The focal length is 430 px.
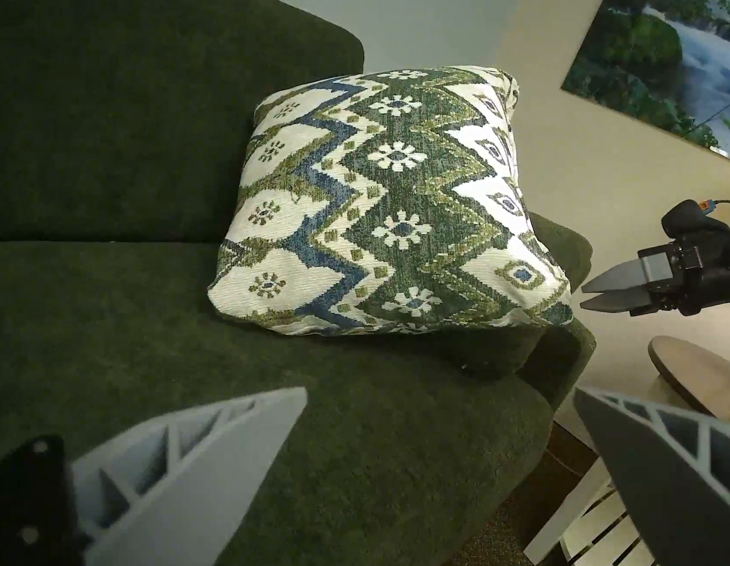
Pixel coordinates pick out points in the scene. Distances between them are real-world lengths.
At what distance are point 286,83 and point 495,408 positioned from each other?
2.102 ft

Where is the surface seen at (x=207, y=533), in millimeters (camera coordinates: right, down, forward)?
(-32, 49, 82)

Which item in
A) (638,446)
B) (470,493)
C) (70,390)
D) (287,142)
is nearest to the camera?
(638,446)

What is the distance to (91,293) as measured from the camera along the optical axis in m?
0.476

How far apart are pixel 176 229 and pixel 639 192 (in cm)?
141.2

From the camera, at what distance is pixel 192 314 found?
512 millimetres

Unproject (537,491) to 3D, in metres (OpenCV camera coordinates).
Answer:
(0.513, 0.645, 1.192)

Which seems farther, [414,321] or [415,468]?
[414,321]

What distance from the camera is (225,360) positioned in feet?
1.489

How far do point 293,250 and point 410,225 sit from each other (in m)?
0.130

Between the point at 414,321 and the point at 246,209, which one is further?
the point at 246,209

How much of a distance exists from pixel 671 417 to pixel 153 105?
69.7cm

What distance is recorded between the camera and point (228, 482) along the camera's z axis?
0.088 m

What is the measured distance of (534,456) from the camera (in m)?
0.579

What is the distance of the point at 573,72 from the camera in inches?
56.45

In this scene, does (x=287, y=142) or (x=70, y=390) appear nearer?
(x=70, y=390)

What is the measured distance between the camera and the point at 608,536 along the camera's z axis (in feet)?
3.097

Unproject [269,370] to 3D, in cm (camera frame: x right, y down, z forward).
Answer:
(-10.3, 9.4, 46.3)

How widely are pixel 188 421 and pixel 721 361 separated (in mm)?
1284

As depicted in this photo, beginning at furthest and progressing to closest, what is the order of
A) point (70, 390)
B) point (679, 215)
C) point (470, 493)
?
1. point (470, 493)
2. point (679, 215)
3. point (70, 390)

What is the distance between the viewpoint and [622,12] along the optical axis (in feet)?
4.196

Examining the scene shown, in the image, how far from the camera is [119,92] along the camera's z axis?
56.1 cm

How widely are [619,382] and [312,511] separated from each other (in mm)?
1438
